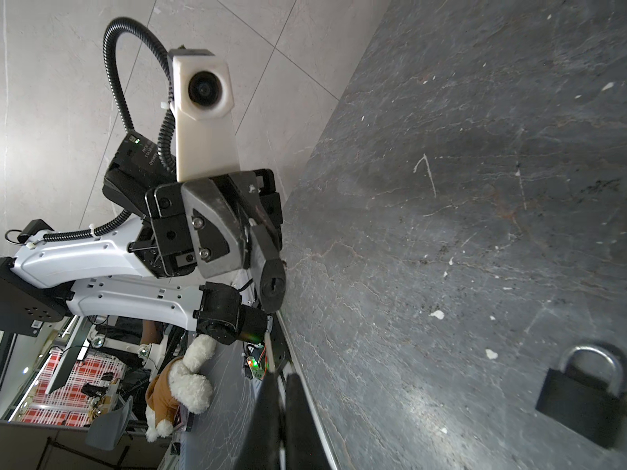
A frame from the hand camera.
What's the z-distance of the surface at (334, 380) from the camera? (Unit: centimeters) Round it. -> 35
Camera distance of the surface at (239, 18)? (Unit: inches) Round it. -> 23
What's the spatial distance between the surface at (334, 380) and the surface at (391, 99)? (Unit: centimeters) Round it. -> 42
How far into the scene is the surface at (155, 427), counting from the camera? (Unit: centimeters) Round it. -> 63
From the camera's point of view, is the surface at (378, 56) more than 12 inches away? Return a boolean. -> true
